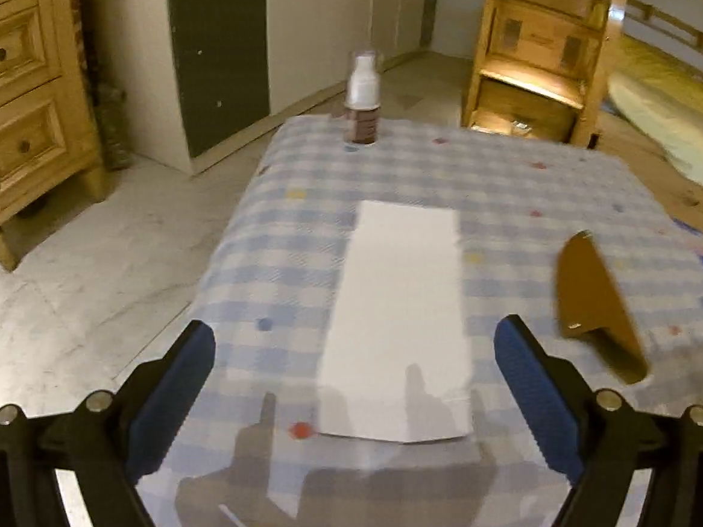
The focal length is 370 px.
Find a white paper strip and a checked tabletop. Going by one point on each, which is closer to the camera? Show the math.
White paper strip: pixel (395, 319), depth ≈ 20.6 cm
Checked tabletop: pixel (536, 193), depth ≈ 32.1 cm
Comparison: 20.6 < 32.1
Closer: white paper strip
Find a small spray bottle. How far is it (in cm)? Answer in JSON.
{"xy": [362, 102], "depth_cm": 33.8}
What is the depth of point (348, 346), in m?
0.191
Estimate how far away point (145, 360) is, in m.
0.599
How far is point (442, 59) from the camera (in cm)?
237.5
